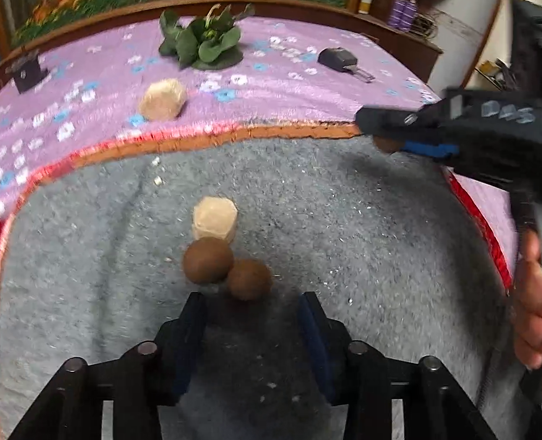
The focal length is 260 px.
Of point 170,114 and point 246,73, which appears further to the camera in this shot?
point 246,73

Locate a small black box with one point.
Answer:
[27, 72]

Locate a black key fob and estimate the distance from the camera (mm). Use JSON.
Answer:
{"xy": [342, 62], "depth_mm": 311}

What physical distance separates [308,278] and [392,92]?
32.8 centimetres

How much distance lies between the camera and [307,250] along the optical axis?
0.150 meters

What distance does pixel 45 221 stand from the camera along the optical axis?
0.419ft

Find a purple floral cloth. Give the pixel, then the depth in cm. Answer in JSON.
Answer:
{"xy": [97, 95], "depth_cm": 23.0}

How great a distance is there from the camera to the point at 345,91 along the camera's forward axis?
28.8 cm

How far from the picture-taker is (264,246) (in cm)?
14.7

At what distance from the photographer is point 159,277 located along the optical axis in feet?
0.415

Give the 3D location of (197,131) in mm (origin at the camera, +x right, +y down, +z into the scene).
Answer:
(-56, -68, 186)

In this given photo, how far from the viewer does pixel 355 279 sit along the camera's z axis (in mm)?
144

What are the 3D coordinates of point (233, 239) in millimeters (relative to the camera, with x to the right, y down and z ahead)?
(-21, 11, 145)

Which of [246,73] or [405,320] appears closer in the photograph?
[405,320]

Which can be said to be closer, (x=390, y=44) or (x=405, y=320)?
(x=405, y=320)

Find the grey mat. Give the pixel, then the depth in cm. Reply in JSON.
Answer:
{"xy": [348, 217], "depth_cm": 16.8}

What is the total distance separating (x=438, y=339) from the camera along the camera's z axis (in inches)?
4.98

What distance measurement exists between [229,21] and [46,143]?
258 millimetres

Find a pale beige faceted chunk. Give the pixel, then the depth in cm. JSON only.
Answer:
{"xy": [215, 219], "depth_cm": 12.9}

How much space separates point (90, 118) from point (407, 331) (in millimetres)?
325

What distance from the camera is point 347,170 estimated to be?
19.2 cm

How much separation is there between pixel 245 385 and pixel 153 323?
2.14 inches
